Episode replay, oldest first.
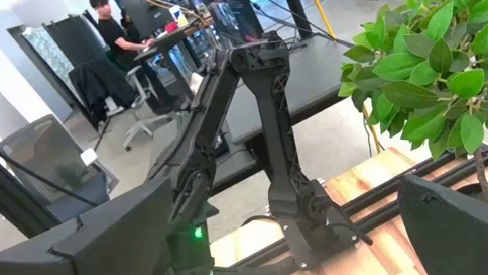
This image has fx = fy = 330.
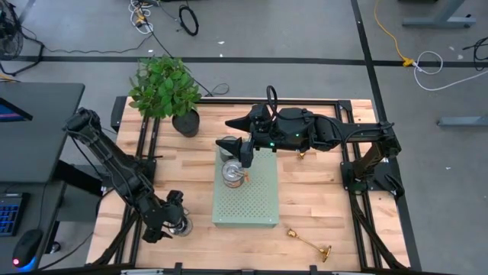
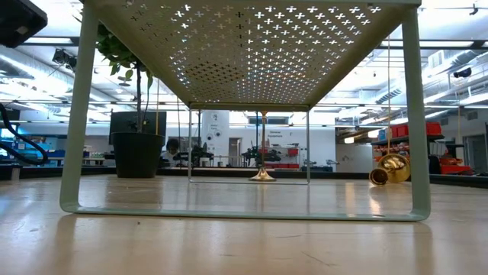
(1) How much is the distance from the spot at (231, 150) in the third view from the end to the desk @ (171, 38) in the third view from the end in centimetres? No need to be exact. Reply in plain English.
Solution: roughly 283 centimeters
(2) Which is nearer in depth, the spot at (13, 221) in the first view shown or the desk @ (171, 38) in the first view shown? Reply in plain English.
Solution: Looks like the spot at (13, 221) in the first view shown.
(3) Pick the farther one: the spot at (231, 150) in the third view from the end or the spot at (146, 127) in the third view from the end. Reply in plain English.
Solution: The farther one is the spot at (146, 127) in the third view from the end.
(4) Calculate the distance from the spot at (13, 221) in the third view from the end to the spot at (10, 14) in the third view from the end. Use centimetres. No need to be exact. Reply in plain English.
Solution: Somewhere around 477 centimeters.
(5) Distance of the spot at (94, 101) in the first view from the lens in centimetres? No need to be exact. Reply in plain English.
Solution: Somewhere near 362 centimeters.
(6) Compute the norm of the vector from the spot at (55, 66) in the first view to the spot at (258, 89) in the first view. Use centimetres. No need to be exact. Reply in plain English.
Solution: Looks like 389 centimeters.
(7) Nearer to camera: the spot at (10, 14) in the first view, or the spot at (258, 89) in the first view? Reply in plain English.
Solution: Going with the spot at (258, 89) in the first view.
